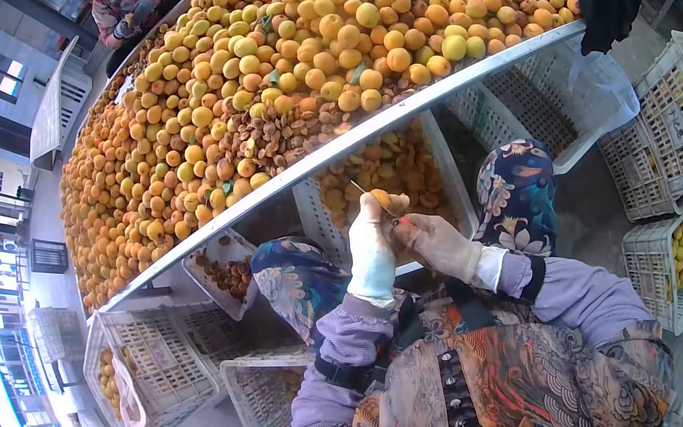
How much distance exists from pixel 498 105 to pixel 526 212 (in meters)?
0.34

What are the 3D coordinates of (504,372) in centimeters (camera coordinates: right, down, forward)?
(16.3, 16.5, 20.9)

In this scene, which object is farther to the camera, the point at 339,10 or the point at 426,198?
the point at 426,198

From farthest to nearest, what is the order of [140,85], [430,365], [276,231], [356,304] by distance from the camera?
[276,231] → [140,85] → [356,304] → [430,365]

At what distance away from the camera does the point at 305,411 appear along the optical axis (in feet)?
0.92

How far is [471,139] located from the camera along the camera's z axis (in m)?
0.78

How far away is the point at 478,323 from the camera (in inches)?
11.99

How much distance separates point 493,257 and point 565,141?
2.416 ft

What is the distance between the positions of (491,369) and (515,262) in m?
0.13

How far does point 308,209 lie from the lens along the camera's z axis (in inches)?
25.86

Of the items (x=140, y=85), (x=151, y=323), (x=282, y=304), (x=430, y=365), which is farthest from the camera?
(x=151, y=323)

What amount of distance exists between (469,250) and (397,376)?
17.0cm

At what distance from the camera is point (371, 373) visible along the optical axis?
31.7cm

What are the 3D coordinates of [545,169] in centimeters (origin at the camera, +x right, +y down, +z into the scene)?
(29.1, -5.9, 31.2)

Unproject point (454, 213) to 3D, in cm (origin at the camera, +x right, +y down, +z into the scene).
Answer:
(29.0, 0.2, 66.6)

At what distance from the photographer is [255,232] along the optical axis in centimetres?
103.2

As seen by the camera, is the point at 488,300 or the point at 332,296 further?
the point at 332,296

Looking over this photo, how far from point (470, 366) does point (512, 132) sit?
0.56m

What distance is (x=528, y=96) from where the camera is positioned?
2.361ft

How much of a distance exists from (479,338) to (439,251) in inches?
4.83

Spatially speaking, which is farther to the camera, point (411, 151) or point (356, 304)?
point (411, 151)

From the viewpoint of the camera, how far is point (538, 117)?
70.9 centimetres

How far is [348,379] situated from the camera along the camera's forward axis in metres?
0.31
